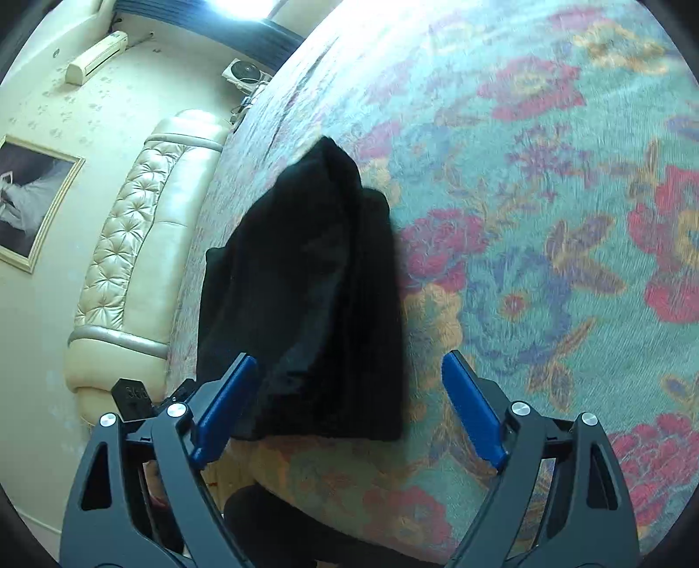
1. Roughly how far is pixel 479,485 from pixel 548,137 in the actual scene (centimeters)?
17.9 cm
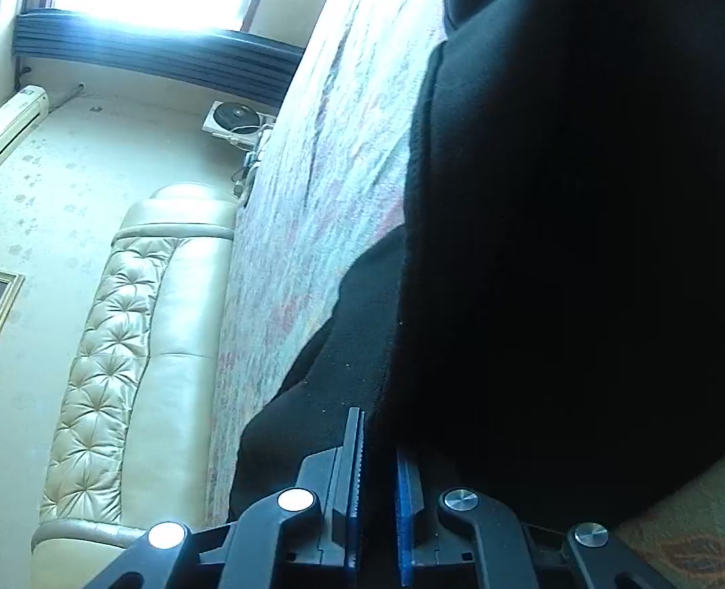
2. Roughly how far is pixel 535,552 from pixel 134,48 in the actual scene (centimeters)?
340.4 cm
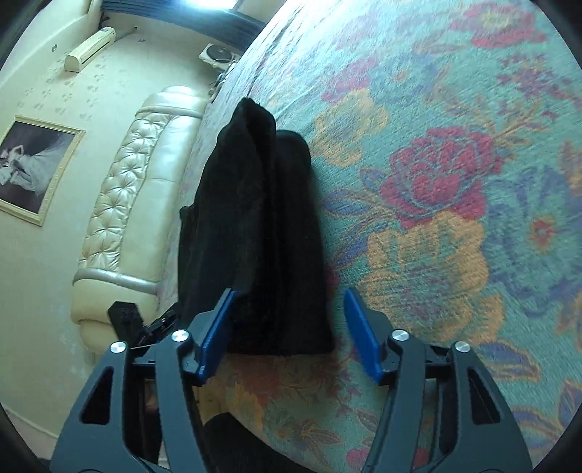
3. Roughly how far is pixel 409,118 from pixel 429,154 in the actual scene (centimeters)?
3.0 cm
